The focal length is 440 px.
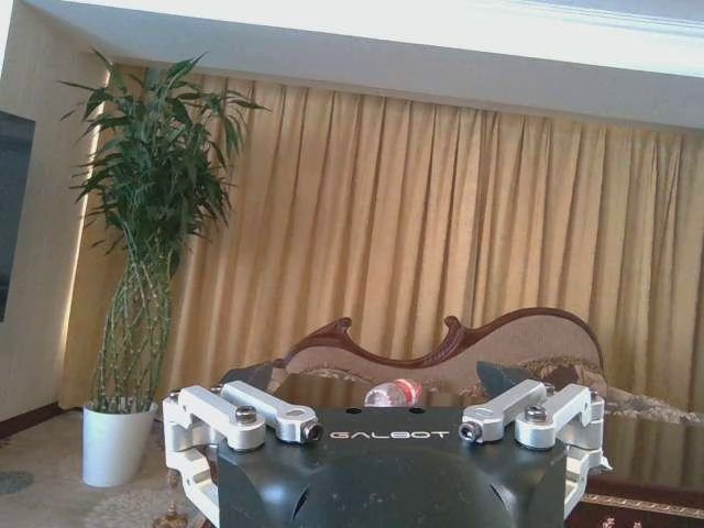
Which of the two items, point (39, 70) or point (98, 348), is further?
point (98, 348)

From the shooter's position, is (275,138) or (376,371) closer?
(376,371)

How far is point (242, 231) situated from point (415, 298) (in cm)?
121.2

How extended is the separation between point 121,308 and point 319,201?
52.85 inches

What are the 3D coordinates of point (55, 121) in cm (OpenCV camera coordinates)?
(-170.9, -84.8, 246.8)

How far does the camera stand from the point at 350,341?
226.9 cm

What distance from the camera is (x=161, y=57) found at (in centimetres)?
261.0

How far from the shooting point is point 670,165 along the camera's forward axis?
9.462 feet

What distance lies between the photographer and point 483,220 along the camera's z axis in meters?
2.851

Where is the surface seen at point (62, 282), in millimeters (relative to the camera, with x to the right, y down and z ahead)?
(-1822, 81, 2693)

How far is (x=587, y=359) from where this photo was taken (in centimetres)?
219.8

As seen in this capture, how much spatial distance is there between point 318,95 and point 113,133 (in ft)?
4.329

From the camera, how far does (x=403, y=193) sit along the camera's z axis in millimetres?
2864

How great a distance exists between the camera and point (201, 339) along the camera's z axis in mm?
2791

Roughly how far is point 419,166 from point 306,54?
0.996 meters

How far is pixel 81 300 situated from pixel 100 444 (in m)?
1.141

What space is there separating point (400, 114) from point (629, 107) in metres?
1.347

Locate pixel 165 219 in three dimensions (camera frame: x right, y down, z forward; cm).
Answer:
(-91.4, -24.3, 210.5)

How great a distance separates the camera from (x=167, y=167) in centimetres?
209.6

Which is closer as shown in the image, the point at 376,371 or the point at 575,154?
the point at 376,371

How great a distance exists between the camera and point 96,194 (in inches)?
107.89
